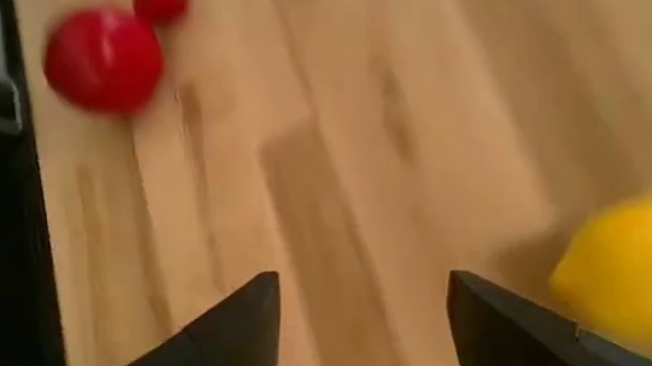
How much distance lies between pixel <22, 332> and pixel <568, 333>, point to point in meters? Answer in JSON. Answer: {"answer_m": 0.366}
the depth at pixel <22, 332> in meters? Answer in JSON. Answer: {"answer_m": 0.321}
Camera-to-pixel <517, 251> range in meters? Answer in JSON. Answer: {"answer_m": 0.204}
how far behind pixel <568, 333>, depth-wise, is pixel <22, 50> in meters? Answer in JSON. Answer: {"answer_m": 0.296}
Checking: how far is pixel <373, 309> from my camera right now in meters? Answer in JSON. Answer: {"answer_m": 0.225}
